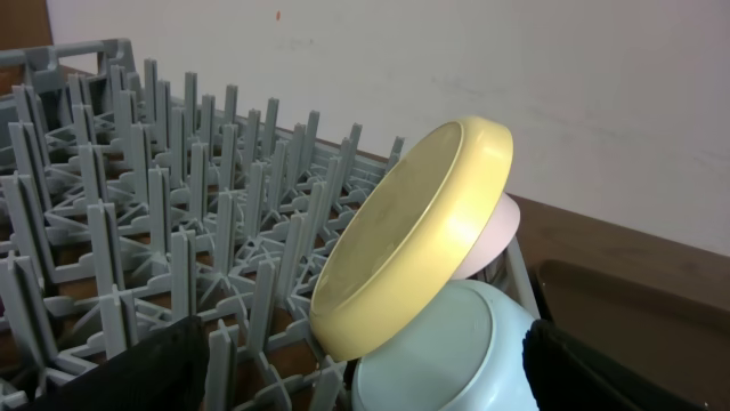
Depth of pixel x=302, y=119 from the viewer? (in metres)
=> 0.606
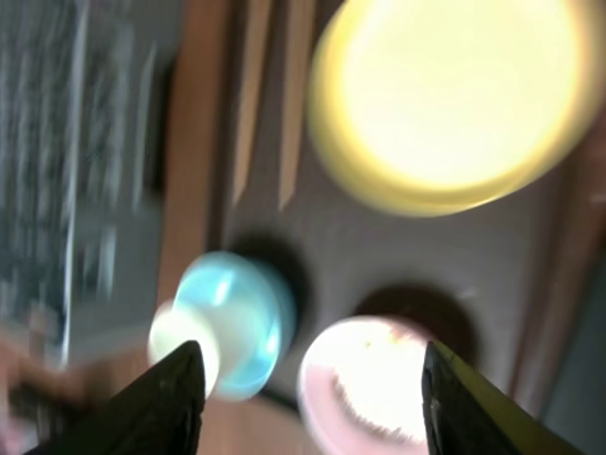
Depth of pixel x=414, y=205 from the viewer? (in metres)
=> 0.308
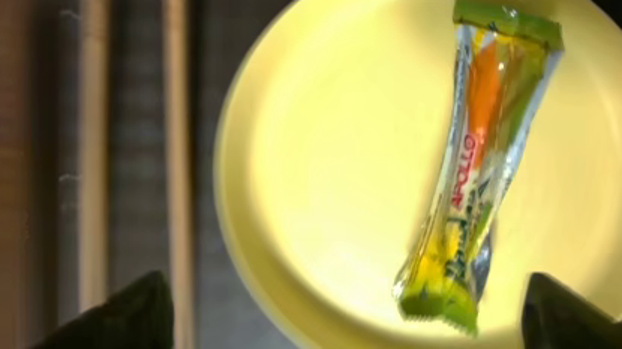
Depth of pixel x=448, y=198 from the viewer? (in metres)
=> 0.206
